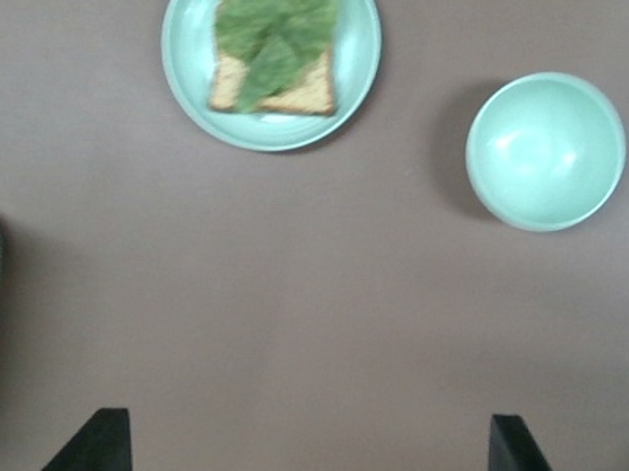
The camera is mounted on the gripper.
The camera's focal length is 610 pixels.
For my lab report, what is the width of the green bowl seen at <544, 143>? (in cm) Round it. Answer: 14cm
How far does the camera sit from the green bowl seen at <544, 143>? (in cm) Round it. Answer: 57cm
